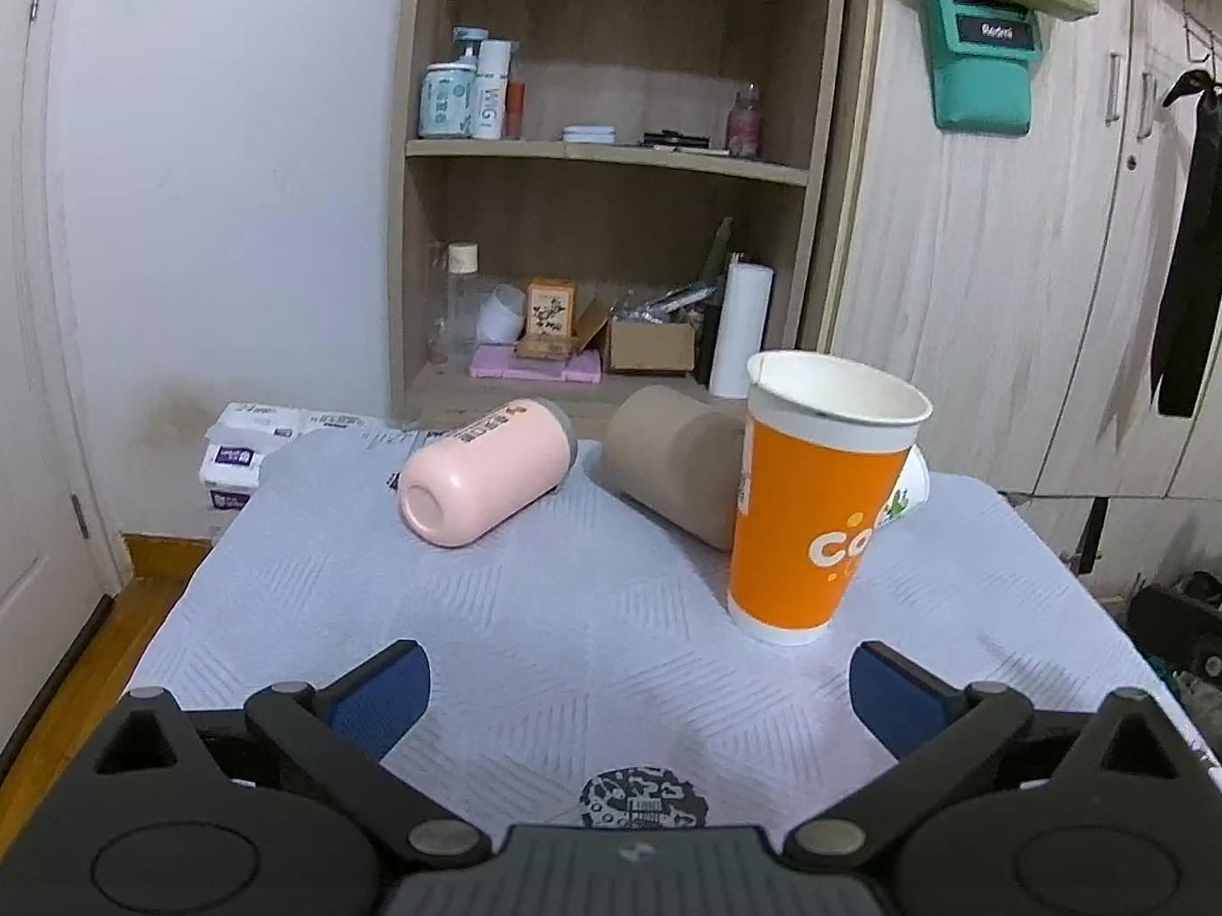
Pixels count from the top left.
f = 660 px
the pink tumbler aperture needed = 6 cm
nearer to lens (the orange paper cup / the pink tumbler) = the orange paper cup
